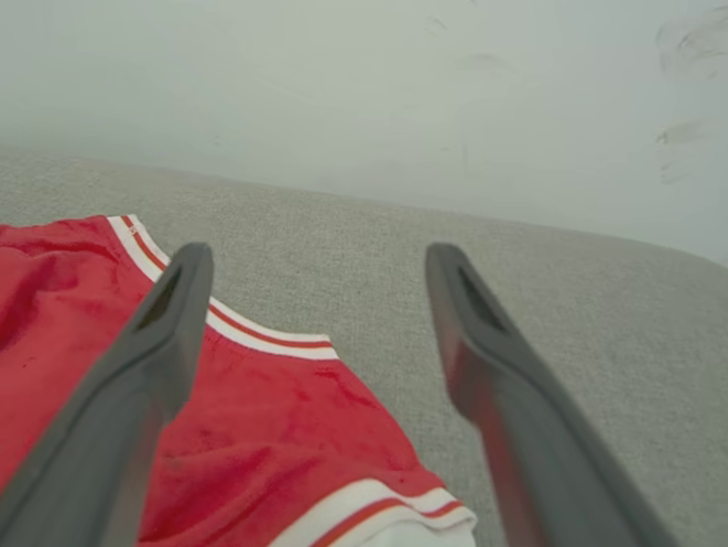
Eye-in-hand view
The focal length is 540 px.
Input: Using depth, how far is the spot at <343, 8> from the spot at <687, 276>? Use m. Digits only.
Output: 0.368
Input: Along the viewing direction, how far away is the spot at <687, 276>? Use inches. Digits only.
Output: 15.9
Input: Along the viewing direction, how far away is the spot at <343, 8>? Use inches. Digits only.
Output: 19.4
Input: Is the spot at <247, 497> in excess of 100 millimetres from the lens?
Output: Yes
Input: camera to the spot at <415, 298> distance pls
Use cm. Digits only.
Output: 31.7
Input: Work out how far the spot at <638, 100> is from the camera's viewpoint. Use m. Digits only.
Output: 0.535
